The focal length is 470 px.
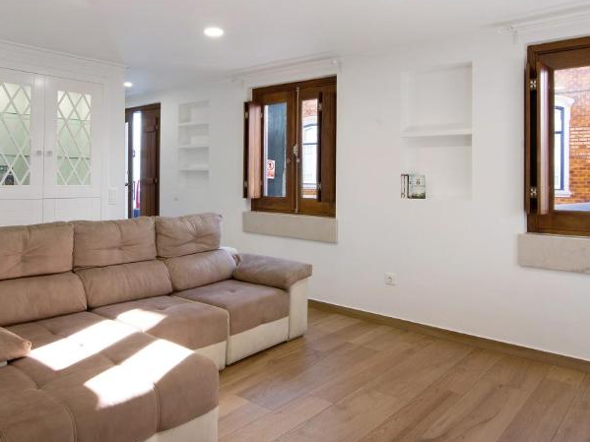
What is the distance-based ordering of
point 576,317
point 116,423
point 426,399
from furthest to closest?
point 576,317
point 426,399
point 116,423

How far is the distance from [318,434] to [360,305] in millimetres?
2198

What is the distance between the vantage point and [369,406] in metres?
2.89

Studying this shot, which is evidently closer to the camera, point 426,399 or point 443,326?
point 426,399

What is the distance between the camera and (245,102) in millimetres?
5330

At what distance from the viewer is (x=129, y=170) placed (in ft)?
23.2

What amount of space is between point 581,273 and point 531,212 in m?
0.52

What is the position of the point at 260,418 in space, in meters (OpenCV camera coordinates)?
(-0.20, 1.08, 2.66)

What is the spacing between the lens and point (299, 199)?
16.7 ft

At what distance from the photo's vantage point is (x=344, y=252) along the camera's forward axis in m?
4.74

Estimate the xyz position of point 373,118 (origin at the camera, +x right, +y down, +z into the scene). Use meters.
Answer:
(0.73, -0.98, 4.43)

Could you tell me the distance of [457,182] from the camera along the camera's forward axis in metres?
4.18

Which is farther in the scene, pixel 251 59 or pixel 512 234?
pixel 251 59

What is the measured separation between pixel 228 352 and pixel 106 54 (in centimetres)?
307

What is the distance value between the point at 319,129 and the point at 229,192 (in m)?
1.44

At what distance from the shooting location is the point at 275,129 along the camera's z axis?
526 centimetres

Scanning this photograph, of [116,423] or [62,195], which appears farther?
[62,195]

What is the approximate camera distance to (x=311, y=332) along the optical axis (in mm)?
4157

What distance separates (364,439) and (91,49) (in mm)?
3892

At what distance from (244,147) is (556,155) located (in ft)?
10.1

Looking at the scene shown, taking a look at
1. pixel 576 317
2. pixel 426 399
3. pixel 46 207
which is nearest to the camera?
pixel 426 399

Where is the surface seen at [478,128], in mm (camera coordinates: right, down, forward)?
(1458, -756, 3851)

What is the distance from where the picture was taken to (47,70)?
165 inches
